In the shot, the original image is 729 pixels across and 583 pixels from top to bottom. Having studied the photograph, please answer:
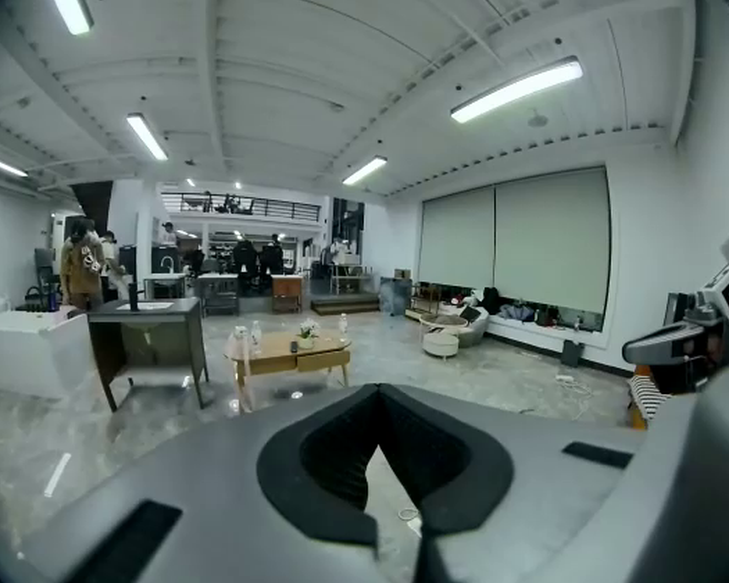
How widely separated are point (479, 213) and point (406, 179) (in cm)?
167.3

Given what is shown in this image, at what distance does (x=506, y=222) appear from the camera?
291.0 centimetres

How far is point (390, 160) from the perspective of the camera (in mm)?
3180

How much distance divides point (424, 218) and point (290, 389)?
4.187 metres

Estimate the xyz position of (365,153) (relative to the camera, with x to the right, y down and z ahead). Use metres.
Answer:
(0.005, -2.222, 2.985)

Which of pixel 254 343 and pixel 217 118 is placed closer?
pixel 254 343

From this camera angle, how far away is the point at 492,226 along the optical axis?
3120 millimetres

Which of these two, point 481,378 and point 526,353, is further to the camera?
point 526,353

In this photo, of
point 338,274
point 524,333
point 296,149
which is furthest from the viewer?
point 338,274

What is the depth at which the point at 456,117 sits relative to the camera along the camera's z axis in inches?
58.38

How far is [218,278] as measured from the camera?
341.2 cm

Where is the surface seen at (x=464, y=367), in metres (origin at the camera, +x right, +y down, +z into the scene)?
(1.112, 0.860, 2.138)

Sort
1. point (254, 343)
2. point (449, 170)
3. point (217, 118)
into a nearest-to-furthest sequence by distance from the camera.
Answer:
point (254, 343)
point (217, 118)
point (449, 170)

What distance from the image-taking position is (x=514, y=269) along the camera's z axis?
113.16 inches

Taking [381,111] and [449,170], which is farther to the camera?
[449,170]

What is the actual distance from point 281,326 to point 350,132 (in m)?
3.124

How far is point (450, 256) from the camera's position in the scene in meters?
3.908

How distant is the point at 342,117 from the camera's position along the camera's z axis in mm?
2095

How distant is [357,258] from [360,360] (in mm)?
3602

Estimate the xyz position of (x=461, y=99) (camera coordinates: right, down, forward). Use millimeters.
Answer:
(995, -2010, 1566)

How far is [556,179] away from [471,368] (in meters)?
2.973

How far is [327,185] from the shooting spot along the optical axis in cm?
439.6

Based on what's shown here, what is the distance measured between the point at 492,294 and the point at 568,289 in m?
1.140
